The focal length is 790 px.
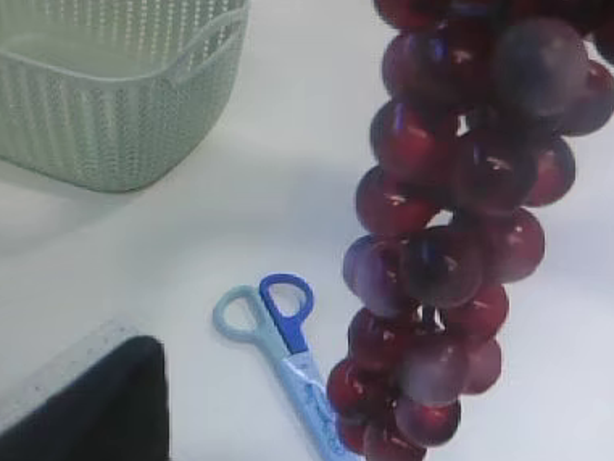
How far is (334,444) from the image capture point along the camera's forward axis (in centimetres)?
37.4

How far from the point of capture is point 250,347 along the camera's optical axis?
1.375ft

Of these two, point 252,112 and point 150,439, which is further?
point 252,112

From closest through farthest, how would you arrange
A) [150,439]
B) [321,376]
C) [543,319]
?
[150,439], [321,376], [543,319]

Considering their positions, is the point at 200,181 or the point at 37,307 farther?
the point at 200,181

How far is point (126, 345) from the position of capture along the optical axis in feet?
0.39

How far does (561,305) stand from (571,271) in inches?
1.19

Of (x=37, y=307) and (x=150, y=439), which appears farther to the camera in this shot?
(x=37, y=307)

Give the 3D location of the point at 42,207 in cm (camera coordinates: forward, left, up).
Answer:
(48.2, 15.3, 1.4)

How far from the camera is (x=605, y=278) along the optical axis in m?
0.47

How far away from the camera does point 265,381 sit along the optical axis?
1.326ft

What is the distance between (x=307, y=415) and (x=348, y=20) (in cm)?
39.9

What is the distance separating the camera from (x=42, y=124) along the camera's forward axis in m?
0.46

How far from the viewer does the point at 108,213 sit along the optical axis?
1.579ft

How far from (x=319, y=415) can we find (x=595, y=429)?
0.459 ft

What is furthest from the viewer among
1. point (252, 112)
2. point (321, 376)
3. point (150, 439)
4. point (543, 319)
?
point (252, 112)

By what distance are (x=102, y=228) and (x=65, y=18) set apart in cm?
19.9

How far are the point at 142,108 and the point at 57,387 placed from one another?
0.496 feet

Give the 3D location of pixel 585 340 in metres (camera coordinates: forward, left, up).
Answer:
(0.437, -0.156, -0.062)

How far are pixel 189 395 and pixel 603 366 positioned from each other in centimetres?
21.9

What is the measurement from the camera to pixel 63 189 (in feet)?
1.62

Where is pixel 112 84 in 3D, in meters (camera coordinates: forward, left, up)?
(0.421, 0.101, 0.076)

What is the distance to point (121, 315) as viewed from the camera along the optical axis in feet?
1.40
